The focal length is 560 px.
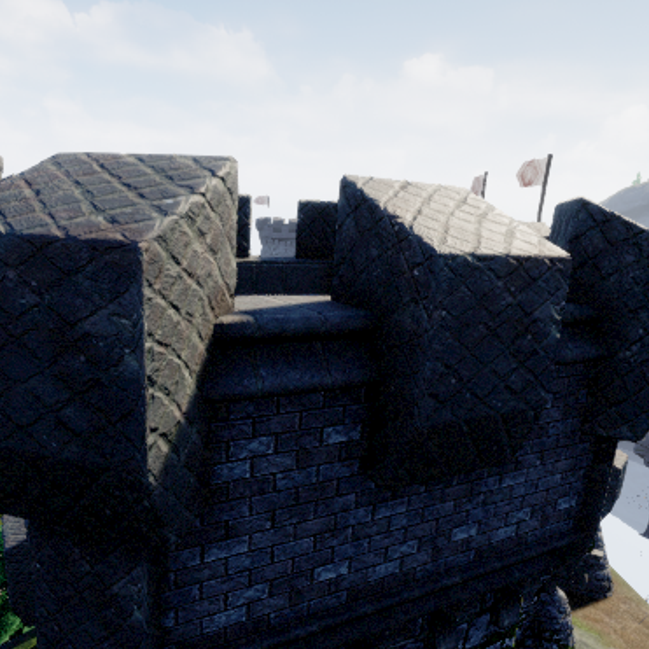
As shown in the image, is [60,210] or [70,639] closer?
[60,210]

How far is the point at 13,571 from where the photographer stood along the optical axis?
378 inches

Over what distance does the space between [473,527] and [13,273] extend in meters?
4.44

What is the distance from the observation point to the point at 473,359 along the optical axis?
4012 millimetres

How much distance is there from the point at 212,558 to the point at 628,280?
453cm

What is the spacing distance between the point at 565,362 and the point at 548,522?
5.98 feet

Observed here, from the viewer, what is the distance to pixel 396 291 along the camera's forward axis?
13.2ft

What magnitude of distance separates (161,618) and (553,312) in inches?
143

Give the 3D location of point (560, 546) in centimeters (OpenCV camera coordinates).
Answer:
(255, 242, 598)

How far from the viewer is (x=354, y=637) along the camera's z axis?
4.77 meters

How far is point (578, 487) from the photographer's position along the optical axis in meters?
6.03

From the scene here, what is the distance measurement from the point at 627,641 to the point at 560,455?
22.1m

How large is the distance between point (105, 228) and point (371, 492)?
289 cm

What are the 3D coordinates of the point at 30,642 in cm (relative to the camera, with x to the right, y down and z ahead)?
(-495, 536, 860)

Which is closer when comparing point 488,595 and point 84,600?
point 84,600

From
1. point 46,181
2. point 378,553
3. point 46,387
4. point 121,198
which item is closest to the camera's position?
point 46,387

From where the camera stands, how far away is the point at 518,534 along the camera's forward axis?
5642 millimetres

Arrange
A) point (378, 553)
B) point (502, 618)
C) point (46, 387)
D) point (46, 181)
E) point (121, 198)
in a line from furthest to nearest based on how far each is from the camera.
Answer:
1. point (502, 618)
2. point (378, 553)
3. point (46, 181)
4. point (121, 198)
5. point (46, 387)

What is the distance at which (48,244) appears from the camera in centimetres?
272

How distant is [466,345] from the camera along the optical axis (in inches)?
155

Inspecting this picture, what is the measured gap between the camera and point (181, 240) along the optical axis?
9.84ft

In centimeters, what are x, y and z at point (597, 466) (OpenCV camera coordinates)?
(291, 155, 606)

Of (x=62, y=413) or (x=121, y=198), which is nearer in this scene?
(x=62, y=413)
